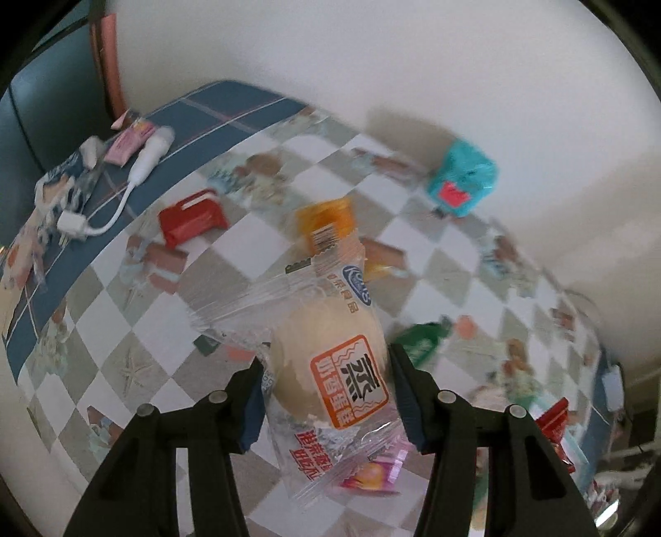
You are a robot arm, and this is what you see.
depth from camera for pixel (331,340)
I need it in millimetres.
93

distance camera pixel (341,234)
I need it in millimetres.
224

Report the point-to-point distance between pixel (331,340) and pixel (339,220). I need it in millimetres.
159

